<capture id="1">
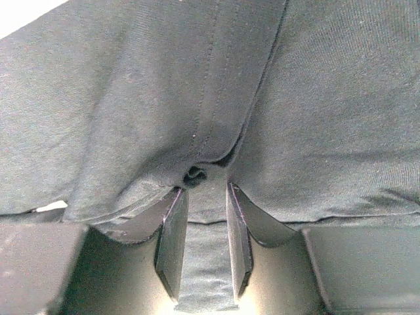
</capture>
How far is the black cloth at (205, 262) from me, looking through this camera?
19.6 centimeters
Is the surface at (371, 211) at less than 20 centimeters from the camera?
yes
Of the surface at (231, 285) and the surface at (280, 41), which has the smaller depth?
the surface at (280, 41)
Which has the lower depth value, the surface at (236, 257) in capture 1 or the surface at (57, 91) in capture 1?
the surface at (236, 257) in capture 1
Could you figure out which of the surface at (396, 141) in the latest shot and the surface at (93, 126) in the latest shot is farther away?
the surface at (93, 126) in the latest shot
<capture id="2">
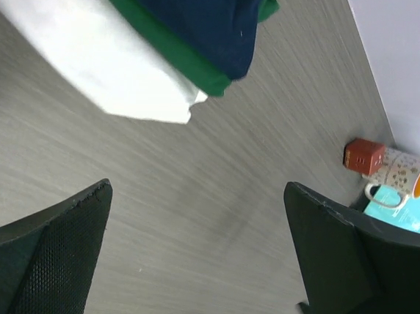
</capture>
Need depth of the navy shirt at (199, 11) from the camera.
23.3 centimeters
